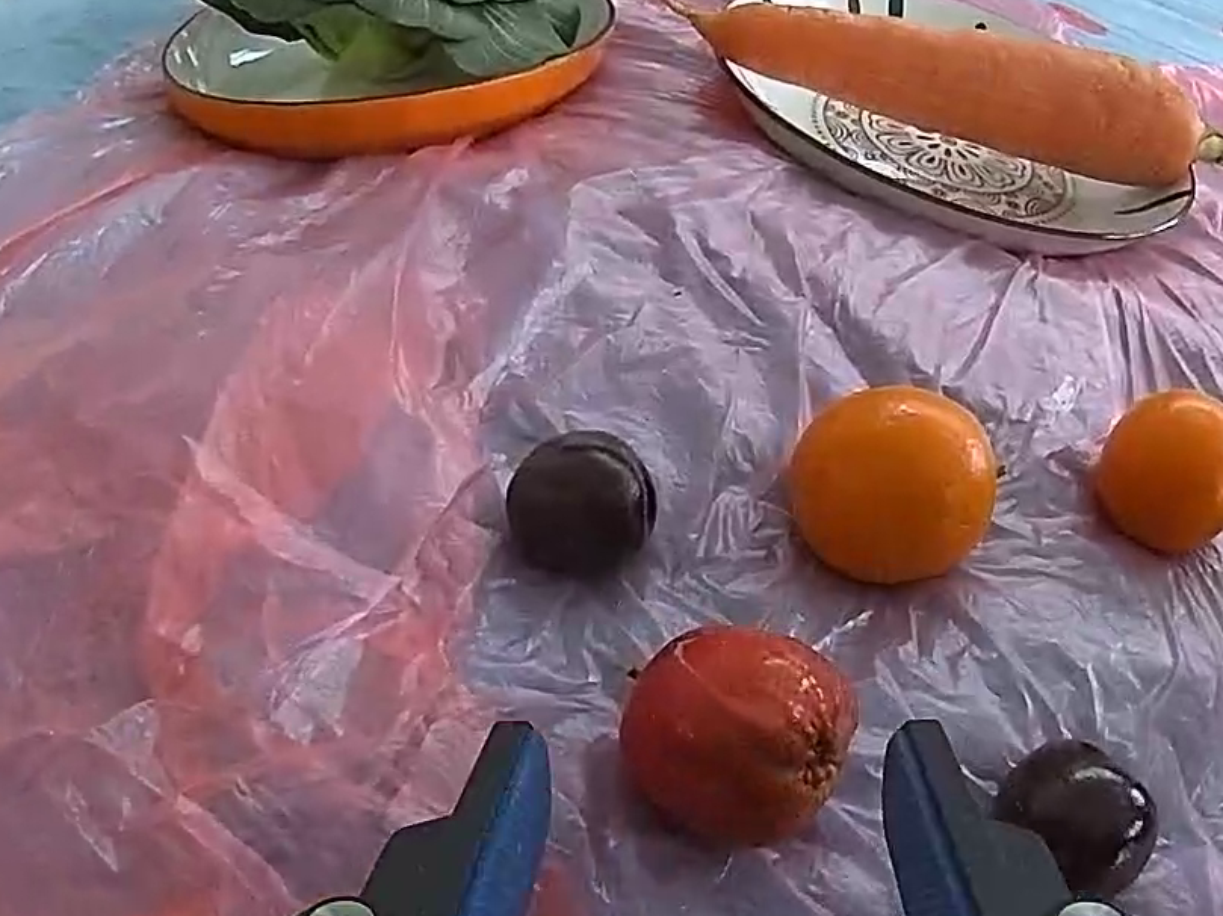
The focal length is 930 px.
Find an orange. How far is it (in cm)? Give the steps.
Position in the image: (892, 479)
Opposite edges: (788, 485), (995, 485)
Size in pixels = 995 − 788 = 207 px
Real size ≈ 4.1 cm
Distance from the camera = focal length × real size / size in pixels = 930 × 4.1 / 207 = 18.4 cm
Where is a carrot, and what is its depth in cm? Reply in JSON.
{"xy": [1084, 112], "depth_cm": 28.6}
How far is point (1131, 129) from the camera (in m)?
0.288
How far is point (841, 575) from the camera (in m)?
0.182
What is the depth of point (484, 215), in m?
0.228
